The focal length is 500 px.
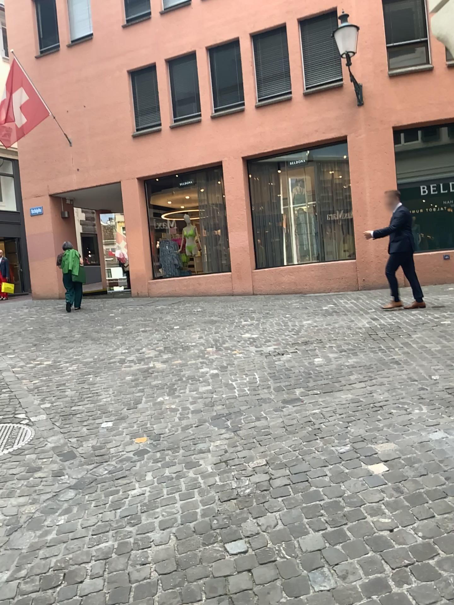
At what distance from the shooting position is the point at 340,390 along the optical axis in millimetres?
4059

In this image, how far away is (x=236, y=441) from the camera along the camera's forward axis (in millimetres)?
3254

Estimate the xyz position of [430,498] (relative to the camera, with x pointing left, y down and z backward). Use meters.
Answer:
(-0.92, 0.91, -2.26)

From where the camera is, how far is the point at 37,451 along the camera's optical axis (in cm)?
351

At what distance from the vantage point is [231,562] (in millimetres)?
2064

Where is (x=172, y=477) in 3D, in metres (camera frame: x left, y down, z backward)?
(0.30, 1.03, -2.87)

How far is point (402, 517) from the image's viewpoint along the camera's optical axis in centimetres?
217

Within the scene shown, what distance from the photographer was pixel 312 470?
105 inches

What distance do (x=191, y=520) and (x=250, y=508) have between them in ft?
0.94

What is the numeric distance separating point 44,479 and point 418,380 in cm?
284

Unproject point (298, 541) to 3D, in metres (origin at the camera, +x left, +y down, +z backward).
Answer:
(-0.30, 1.03, -2.12)

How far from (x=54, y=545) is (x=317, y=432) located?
1.64m

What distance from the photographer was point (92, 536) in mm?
2410

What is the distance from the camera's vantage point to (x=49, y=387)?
4.99 m

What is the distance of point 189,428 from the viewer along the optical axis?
3.65 m

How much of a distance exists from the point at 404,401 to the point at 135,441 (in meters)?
1.90
